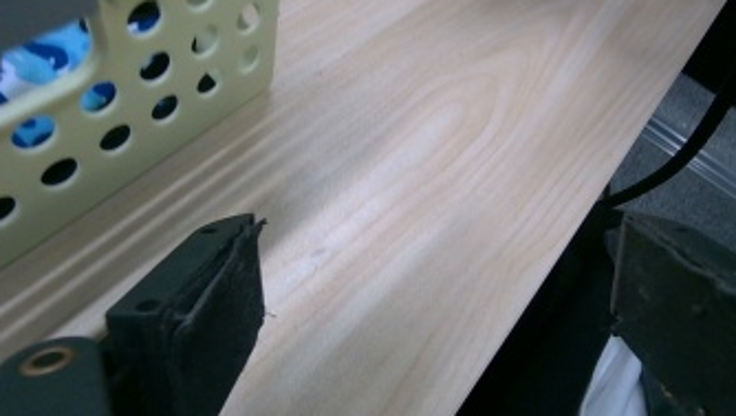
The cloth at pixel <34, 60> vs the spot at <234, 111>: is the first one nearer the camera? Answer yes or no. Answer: Yes.
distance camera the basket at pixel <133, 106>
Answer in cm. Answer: 12.1
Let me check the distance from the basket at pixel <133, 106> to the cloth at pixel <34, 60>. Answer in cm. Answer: 3.6
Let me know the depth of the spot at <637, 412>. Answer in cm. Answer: 21.8
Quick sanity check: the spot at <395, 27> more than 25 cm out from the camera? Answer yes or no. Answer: No.
